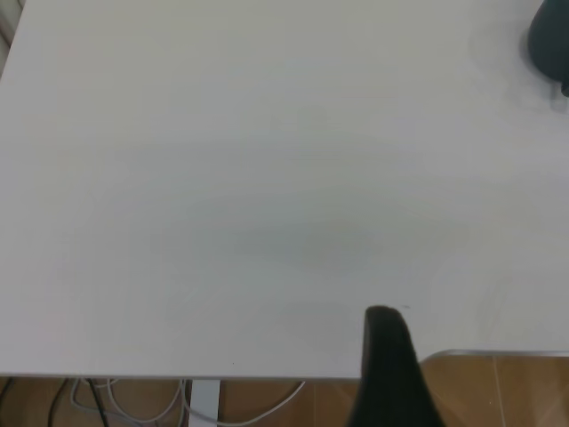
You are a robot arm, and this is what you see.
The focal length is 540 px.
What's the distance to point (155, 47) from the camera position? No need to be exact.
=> Estimated at 0.60 meters.
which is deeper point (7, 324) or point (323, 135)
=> Probably point (323, 135).
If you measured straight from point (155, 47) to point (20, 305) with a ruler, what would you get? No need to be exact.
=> Somewhere around 0.30 meters.
